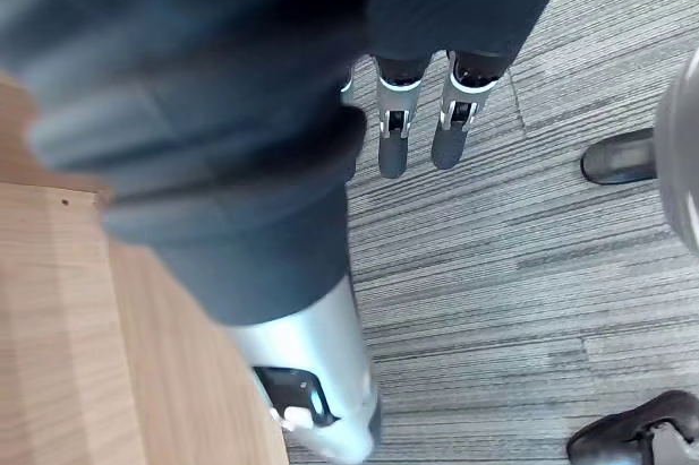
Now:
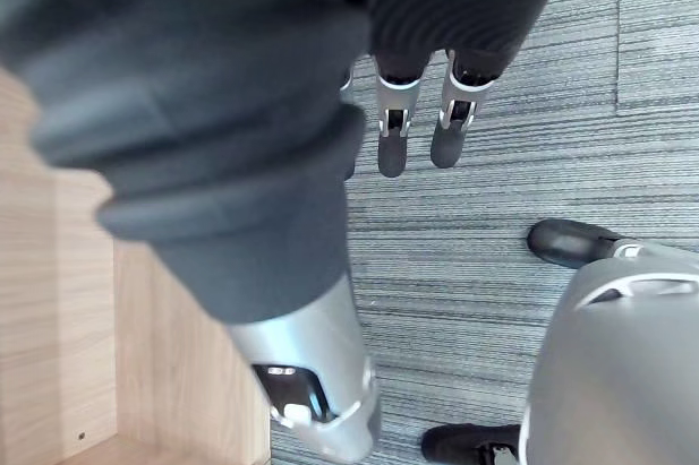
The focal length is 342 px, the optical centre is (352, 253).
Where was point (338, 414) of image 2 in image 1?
on the gripper
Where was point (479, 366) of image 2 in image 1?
[471, 395]
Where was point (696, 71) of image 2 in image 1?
[588, 81]
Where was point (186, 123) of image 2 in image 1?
on the gripper
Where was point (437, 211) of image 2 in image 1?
[396, 256]
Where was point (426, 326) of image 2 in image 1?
[413, 366]
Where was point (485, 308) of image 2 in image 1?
[462, 338]
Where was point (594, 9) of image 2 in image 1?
hidden
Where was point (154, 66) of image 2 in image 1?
on the gripper
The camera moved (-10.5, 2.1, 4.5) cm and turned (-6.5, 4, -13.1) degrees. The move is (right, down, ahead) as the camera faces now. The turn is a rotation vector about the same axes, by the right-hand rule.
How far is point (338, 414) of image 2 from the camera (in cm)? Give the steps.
Match in image 1: it moves with the camera, so can't triangulate
Estimated depth ≈ 7.3 cm
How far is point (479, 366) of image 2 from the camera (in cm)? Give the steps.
Match in image 1: (471, 395)
Lens distortion: small
Without the rotation = (471, 395) rotated by (6.5, -4, 13.1) degrees = (412, 368)
Disparity in x = 412 - 479 = -67 px
Pixels from centre = 412 - 352 = 60 px
Depth = (focal length × move right - pixels from centre × move ahead) / disparity = (342 × (-10.5) - 60 × 4.5) / (-67) = (-3591 - 270) / (-67) = -3861 / (-67) = 57.6 cm
